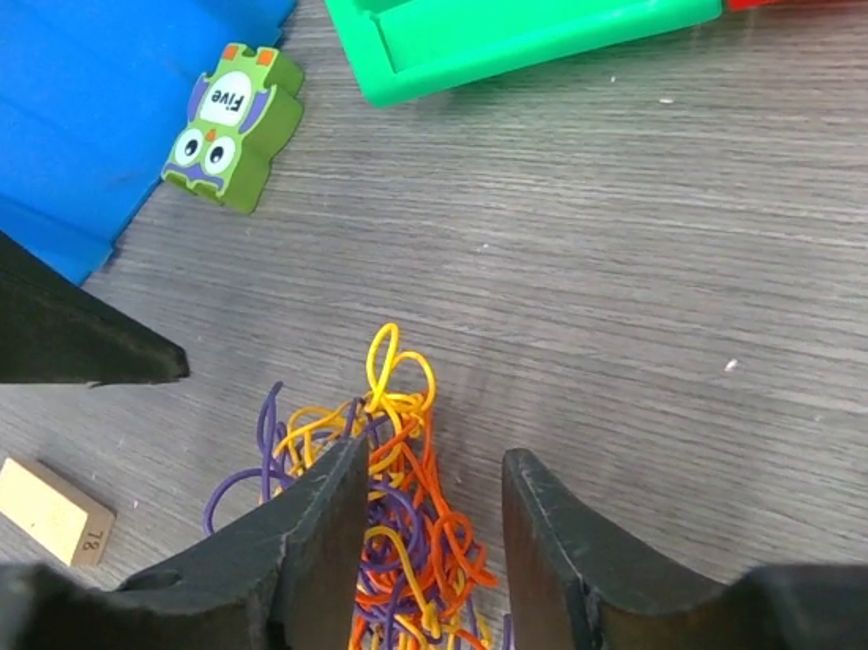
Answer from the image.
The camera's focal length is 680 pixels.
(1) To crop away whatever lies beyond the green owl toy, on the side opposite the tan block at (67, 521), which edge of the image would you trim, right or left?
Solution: right
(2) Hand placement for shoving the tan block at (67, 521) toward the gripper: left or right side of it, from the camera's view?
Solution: left
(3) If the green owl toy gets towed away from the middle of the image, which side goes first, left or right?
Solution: left
